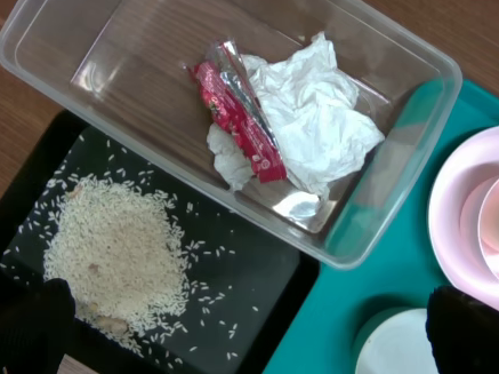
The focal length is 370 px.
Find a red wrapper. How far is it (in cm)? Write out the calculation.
Location: (226, 94)
Edge pixels: (210, 51), (265, 182)
Apparent size = √((265 - 210)² + (182 - 51)²) = 142 px
Real size ≈ 12.4 cm
Distance = focal length × real size / apparent size = 370 × 12.4 / 142 = 32.3 cm
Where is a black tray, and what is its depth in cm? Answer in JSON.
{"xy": [270, 272], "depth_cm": 36.4}
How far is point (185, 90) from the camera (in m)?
0.372
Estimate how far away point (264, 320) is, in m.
0.360
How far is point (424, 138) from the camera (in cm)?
28.9
